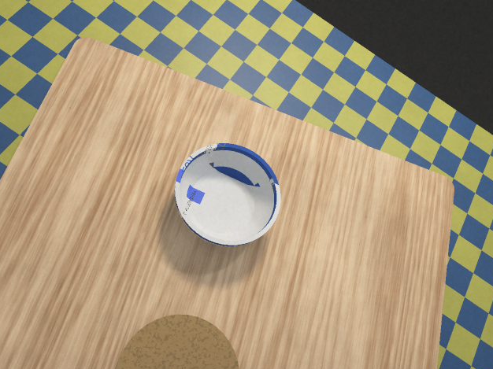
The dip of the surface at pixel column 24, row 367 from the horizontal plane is 0 deg.
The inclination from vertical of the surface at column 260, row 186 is 35 deg.
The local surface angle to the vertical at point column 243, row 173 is 42 deg.
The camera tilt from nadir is 26 deg.
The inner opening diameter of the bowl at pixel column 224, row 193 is 89 millimeters.
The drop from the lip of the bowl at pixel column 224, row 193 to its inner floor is 28 millimeters.
